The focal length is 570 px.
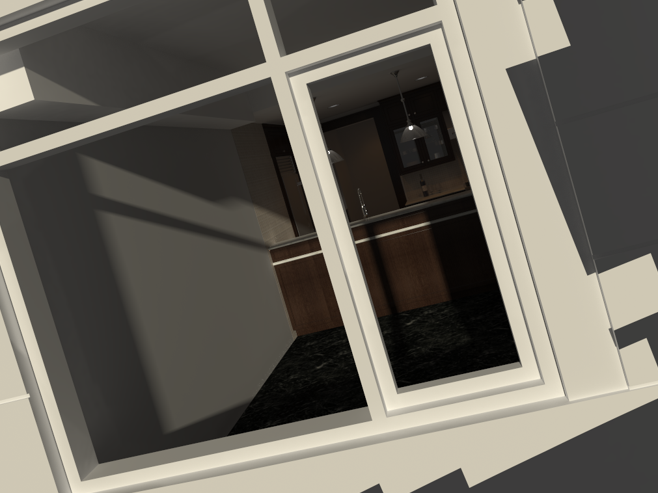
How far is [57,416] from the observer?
2.82 m

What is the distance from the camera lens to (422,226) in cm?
621

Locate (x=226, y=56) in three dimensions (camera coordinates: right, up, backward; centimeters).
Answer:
(-94, 172, -510)

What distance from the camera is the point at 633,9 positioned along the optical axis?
2.05 meters

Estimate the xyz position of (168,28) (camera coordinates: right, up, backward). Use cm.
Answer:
(-112, 151, -387)

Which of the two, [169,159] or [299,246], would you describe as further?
[299,246]

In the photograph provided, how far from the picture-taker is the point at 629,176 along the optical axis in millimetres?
2153

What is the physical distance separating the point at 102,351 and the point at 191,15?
2204mm

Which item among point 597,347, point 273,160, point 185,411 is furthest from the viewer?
point 273,160

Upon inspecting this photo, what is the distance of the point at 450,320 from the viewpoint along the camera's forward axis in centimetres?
569

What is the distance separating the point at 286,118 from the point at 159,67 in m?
2.31

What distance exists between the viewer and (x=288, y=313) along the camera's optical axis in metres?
6.67

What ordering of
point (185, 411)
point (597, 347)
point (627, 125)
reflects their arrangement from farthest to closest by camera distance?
point (185, 411) → point (597, 347) → point (627, 125)

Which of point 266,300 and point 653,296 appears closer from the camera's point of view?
point 653,296

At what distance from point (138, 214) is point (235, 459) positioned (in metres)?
2.04

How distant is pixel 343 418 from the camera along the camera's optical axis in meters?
2.67

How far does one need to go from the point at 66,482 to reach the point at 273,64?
220 cm

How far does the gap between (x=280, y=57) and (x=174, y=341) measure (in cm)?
248

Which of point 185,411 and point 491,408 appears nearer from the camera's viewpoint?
point 491,408

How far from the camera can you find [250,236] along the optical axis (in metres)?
6.12

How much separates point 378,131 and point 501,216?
23.8 feet

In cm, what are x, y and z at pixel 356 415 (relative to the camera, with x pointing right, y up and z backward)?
(12, -75, -266)

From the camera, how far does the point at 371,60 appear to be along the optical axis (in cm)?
235
